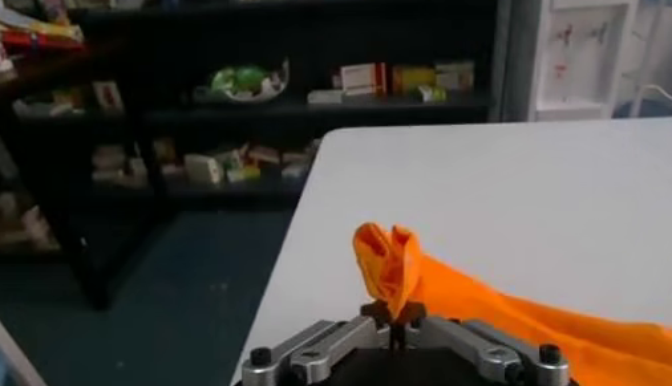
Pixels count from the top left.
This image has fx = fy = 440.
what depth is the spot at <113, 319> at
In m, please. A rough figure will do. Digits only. 1.5
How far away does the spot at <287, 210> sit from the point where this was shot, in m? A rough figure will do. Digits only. 2.0
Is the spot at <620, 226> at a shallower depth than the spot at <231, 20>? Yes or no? Yes.
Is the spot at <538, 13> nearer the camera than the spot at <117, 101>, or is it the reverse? spot at <538, 13>
